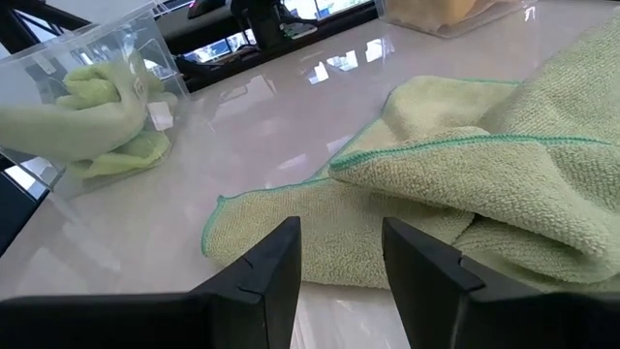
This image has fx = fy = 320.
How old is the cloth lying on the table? The photo can't show its age.
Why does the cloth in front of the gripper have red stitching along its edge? The stitching along its edge is actually green, not red.
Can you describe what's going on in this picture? A dark two-fingered gripper is pointed at a crumpled, pale green cloth on a shiny, light-coloured table. A clear plastic bin with more green cloth in it sits at the left, and part of another clear container with something orange-tan inside shows at the top right. Some dark equipment is visible in the background.
Relative distance to fingertips: is the pale green towel at [504, 184] or the lime green towel at [88, 120] closer? The pale green towel
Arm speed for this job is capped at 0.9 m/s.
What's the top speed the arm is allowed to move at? 0.9 m/s
